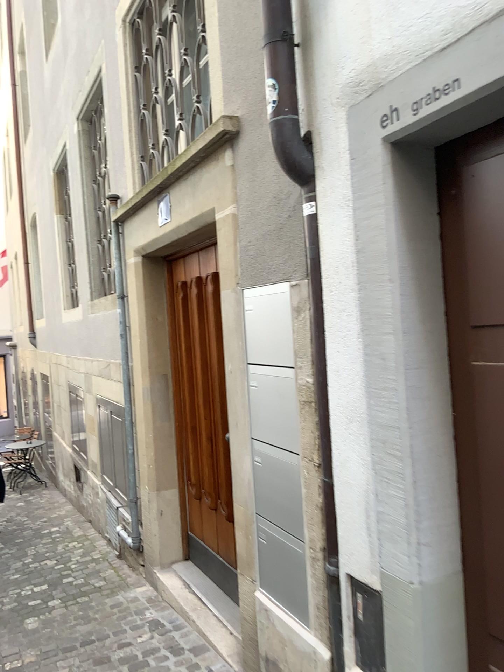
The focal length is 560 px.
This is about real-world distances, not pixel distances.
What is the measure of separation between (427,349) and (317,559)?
0.87 metres

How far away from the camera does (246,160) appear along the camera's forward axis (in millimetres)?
2268

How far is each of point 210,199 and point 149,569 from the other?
281 centimetres

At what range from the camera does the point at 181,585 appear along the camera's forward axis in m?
3.54

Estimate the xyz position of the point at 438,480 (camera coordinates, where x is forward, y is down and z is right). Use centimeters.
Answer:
(156, 41, 51)

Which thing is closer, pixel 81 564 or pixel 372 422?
pixel 372 422

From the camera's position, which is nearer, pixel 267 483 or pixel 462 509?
pixel 462 509

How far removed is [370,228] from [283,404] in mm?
818

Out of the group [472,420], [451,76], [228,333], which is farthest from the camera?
[228,333]

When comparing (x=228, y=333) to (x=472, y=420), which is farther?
(x=228, y=333)

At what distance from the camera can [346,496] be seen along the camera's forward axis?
174cm

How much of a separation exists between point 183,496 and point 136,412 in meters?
0.67

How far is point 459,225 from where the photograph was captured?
150cm

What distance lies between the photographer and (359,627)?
68.3 inches

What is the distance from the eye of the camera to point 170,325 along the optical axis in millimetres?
3756

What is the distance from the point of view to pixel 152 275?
3.81 meters

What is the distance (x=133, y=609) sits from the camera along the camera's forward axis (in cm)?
356

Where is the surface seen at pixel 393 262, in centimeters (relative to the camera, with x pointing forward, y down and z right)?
(151, -19, 38)

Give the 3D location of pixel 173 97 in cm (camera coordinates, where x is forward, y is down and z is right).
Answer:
(313, -132, -44)

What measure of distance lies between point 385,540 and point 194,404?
213 centimetres

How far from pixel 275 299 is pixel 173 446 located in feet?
6.90

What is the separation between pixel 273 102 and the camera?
1773mm

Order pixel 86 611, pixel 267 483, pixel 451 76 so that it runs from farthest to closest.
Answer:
pixel 86 611 → pixel 267 483 → pixel 451 76
